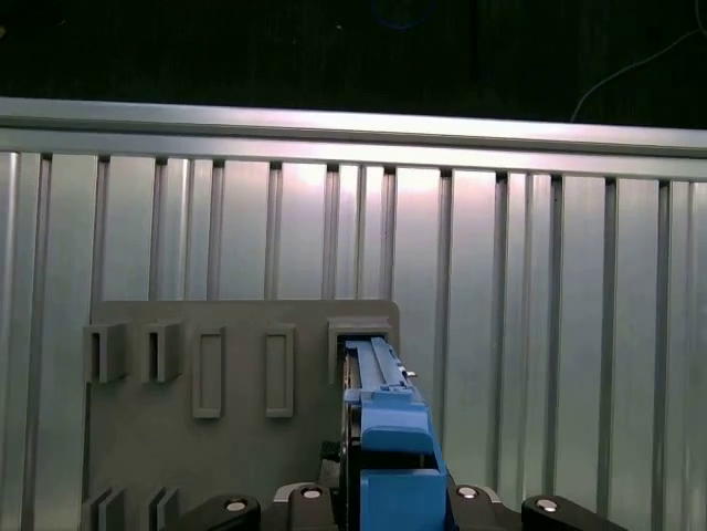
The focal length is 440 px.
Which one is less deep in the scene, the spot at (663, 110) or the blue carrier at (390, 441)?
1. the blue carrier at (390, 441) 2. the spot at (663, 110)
1. the blue carrier at (390, 441)
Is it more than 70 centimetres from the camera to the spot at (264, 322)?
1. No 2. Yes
1. No
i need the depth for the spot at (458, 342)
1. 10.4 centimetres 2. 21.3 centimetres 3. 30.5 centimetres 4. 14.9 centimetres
3. 30.5 centimetres
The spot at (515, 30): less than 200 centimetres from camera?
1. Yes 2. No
1. Yes
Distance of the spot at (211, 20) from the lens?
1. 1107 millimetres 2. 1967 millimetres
1. 1107 millimetres
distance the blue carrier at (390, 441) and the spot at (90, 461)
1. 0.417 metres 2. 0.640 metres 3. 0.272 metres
3. 0.272 metres
